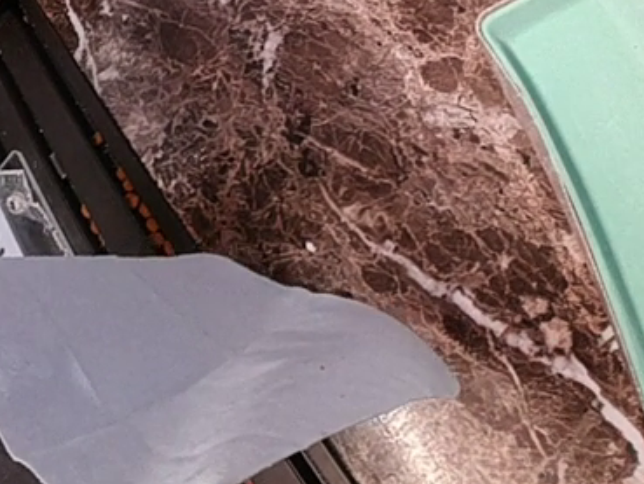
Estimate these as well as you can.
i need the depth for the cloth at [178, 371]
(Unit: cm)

It's roughly 15.7 centimetres from the lens.

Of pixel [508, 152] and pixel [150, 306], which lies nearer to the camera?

Pixel [150, 306] is closest.

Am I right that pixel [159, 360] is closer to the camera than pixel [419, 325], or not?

yes

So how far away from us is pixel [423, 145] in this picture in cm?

I'd estimate 23.4 centimetres.

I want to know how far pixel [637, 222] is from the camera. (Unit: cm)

Maybe 20.1 centimetres.

